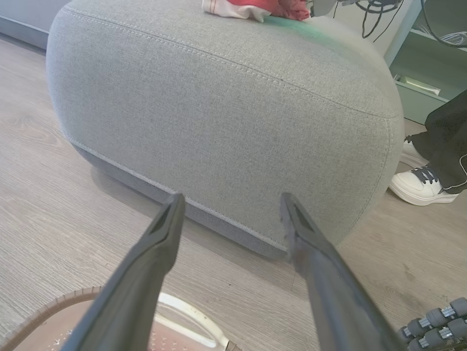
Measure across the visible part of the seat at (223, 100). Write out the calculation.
True size: about 32.3 cm
Opposite edges: (207, 227), (234, 19)
Size in the image = sqrt((234 - 207)^2 + (227 - 19)^2) = 210 px
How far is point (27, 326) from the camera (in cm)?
19.9
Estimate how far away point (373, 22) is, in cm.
138.3
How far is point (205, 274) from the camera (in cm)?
43.0
